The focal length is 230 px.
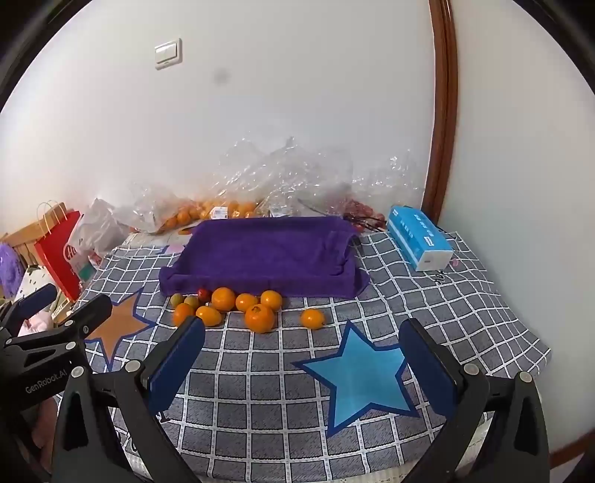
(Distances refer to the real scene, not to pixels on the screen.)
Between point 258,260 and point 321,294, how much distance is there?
15.5cm

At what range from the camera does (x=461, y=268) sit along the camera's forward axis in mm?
423

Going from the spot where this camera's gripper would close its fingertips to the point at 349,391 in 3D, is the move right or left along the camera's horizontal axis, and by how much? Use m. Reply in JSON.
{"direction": "right", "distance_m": 0.057}

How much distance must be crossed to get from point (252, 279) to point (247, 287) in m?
0.018

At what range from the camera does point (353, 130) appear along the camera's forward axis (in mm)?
569

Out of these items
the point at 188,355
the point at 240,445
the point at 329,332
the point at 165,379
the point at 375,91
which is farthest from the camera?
the point at 375,91

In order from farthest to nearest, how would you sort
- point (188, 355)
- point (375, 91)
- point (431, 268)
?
1. point (375, 91)
2. point (431, 268)
3. point (188, 355)

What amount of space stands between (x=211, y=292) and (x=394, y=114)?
2.148 ft

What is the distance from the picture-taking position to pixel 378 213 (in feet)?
1.857

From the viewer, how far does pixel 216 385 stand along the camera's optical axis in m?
0.243

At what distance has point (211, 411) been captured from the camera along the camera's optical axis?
216 millimetres

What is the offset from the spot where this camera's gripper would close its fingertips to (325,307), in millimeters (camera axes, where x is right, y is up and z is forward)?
(36, -51, 228)

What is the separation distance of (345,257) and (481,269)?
356 millimetres

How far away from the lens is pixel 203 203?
60.0cm

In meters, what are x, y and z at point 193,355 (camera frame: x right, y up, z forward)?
(-0.050, -0.047, 0.089)

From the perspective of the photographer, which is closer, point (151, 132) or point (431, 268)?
point (431, 268)

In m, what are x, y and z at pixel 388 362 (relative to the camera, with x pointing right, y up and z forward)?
(0.117, -0.149, 0.269)

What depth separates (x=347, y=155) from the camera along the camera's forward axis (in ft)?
1.997

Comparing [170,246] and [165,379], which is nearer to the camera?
[165,379]

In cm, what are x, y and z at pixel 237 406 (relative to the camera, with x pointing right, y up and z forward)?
(-7.8, -18.6, 22.4)

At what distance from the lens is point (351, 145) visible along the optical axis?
593 millimetres

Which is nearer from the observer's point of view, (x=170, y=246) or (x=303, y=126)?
(x=170, y=246)

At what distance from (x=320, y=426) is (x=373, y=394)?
77mm

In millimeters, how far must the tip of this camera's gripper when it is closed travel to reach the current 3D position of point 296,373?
177

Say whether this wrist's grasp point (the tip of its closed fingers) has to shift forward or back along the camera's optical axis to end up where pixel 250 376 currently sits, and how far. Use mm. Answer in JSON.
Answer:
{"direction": "forward", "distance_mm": 129}

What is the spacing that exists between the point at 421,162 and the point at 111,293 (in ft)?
3.021

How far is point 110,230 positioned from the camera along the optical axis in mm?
548
